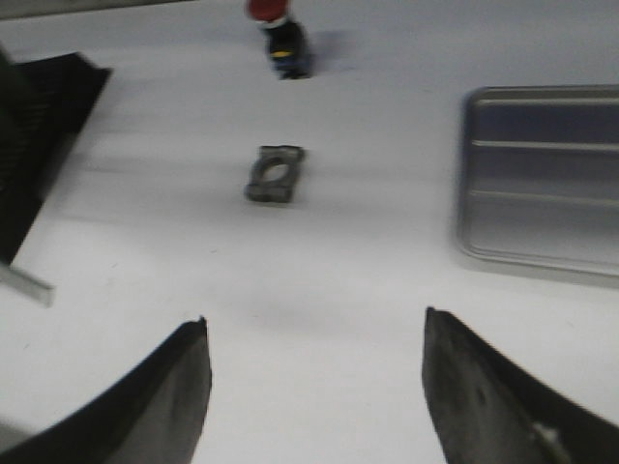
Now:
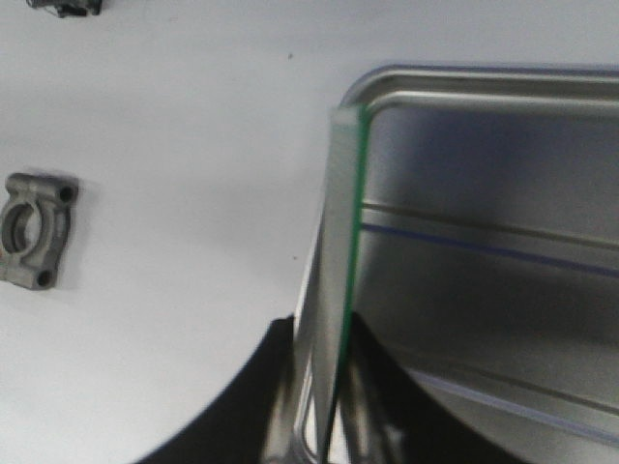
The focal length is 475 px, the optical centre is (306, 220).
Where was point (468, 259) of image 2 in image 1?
[532, 154]
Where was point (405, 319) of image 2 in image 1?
[507, 180]
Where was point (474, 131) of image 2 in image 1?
[525, 110]
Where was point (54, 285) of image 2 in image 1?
[291, 201]
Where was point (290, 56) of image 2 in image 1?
[429, 90]
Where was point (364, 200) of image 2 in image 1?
[478, 139]
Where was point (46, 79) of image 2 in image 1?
[275, 108]
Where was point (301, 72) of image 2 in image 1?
[436, 96]
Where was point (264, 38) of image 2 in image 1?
[413, 84]
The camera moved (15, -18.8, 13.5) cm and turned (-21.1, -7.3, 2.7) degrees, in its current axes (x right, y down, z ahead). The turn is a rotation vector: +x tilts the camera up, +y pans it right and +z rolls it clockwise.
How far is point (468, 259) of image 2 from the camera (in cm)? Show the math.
In image 1: (532, 154)
Lens distortion: small
With the camera's turn undone = (532, 154) rotated by (21.1, 7.3, -2.7) degrees = (644, -74)
Shift in y = -74 - 259 = -333 px
Pixels from centre = -74 - 220 = -294 px
Depth = (focal length · move down - pixels from centre · move ahead) / shift = (475 · (-18.8) - (-294) · 13.5) / (-333) = (-8930 - (-3969)) / (-333) = -4961 / (-333) = 14.9 cm
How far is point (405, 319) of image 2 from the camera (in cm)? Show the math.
In image 1: (507, 180)
Lens distortion: small
With the camera's turn undone = (507, 180) rotated by (21.1, 7.3, -2.7) degrees = (606, -35)
Shift in y = -35 - 319 = -354 px
Pixels from centre = -35 - 220 = -255 px
Depth = (focal length · move down - pixels from centre · move ahead) / shift = (475 · (-18.8) - (-255) · 13.5) / (-354) = (-8930 - (-3442.5)) / (-354) = -5487.5 / (-354) = 15.5 cm
